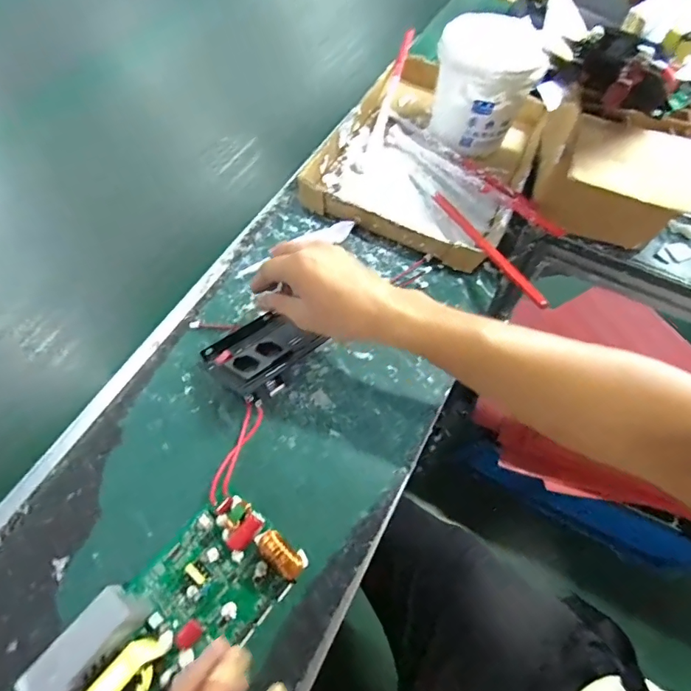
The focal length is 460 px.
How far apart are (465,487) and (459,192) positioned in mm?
778

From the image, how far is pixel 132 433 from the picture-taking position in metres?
0.407

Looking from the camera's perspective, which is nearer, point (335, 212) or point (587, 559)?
point (335, 212)

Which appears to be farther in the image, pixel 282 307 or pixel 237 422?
pixel 237 422

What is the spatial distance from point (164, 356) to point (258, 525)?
0.192 meters

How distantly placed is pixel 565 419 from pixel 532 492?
78.4cm

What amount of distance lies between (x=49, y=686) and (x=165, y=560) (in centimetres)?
9.7

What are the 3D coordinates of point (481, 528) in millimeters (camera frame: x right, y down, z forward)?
(333, 447, 1120)

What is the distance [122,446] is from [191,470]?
0.066 metres

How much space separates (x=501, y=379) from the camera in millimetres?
340

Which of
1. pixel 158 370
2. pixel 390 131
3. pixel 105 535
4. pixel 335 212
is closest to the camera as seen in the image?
pixel 105 535

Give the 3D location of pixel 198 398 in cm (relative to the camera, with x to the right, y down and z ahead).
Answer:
(-13.7, 4.9, 42.5)

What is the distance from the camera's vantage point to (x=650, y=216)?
1.419 ft

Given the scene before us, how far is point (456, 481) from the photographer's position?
112.8cm

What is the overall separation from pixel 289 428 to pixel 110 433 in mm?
159

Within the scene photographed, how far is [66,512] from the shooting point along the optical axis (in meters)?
0.375

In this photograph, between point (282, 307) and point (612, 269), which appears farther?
point (612, 269)

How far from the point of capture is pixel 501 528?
108.7 cm

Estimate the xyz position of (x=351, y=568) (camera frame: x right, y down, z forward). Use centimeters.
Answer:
(0.5, 17.8, 36.6)

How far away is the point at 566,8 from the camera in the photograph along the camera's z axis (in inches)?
19.24

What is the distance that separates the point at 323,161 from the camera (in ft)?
1.857

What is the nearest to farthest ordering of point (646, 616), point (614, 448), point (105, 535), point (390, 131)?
point (614, 448)
point (105, 535)
point (390, 131)
point (646, 616)

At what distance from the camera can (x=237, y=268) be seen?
49.9cm
